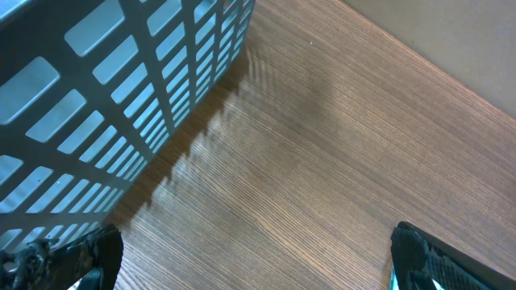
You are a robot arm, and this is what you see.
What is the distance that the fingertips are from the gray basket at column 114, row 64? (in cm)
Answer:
about 10.5 cm
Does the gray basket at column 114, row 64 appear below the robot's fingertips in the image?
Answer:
no
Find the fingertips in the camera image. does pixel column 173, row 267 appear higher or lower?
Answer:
lower
